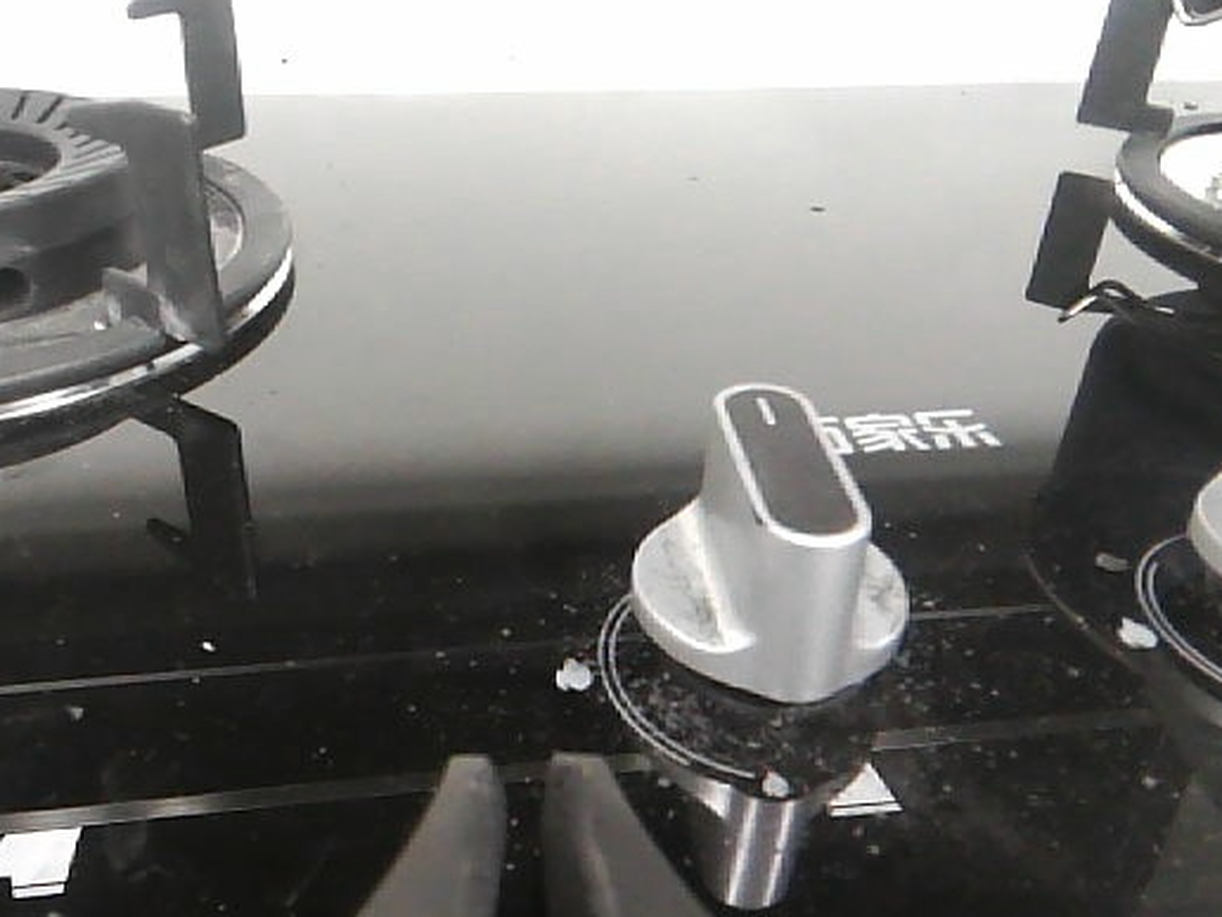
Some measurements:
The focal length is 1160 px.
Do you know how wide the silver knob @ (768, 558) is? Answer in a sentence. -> The real-world width of the silver knob @ (768, 558) is close to 3.7 centimeters.
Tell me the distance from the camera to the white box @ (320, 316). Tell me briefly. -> No white box in view, so I can't say.
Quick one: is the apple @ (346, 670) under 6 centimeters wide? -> There isn't an apple in this view.
